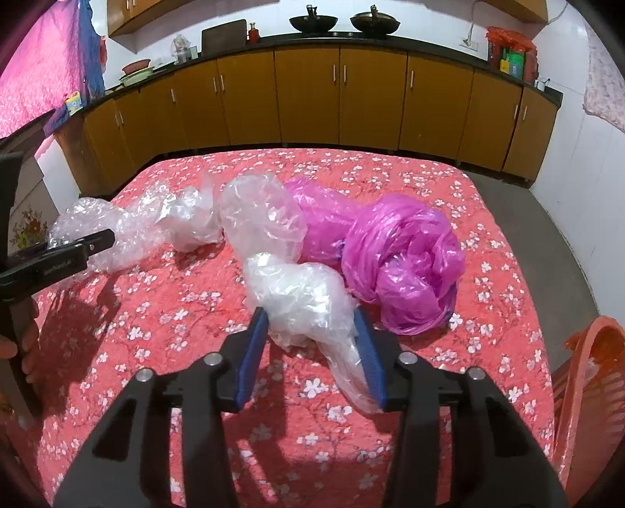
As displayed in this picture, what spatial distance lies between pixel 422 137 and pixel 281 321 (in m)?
1.52

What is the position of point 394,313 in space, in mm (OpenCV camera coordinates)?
(44, 31, 120)

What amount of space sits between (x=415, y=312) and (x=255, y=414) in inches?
3.93

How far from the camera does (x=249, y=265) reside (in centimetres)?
13.6

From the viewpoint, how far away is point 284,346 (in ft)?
0.40

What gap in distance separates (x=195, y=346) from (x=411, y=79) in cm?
148.5

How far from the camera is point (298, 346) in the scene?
13.2 centimetres

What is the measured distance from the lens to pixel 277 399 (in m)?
0.11

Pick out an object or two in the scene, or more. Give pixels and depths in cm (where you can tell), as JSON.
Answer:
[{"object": "clear bag", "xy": [301, 301]}, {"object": "pink bag", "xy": [398, 254], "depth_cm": 11.4}, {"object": "orange basket", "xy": [585, 376]}]

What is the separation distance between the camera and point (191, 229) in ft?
0.56

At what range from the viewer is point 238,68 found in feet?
3.56

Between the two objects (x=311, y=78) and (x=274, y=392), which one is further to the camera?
(x=311, y=78)

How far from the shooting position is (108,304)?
0.497 feet

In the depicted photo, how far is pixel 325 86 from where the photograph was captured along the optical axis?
1129 millimetres

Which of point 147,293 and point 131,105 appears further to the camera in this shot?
point 131,105

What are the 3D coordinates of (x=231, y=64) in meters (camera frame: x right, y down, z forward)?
(-0.486, -1.162, 1.063)

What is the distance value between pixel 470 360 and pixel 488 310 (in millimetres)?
45

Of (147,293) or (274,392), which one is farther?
(147,293)
